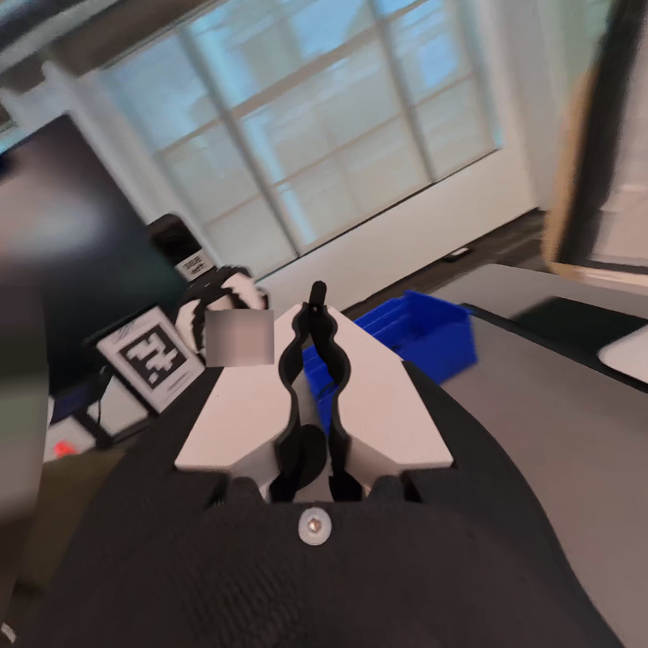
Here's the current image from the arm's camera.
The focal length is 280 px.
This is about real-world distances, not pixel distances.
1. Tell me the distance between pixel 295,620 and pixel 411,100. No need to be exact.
136 inches
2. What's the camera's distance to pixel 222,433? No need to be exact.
3 inches
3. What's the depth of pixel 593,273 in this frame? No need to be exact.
12 inches
